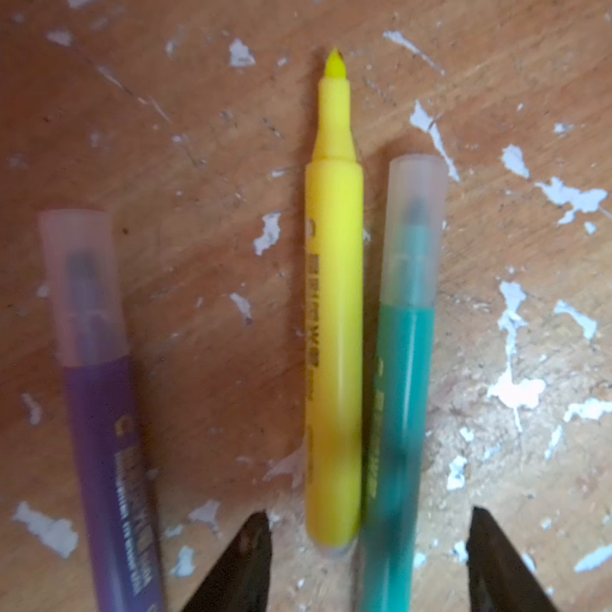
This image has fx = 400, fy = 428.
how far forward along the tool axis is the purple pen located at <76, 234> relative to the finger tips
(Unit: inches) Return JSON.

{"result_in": 1.4}

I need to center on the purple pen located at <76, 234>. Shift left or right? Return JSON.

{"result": "left"}

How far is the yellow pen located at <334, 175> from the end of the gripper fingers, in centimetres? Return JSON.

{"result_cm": 8.1}

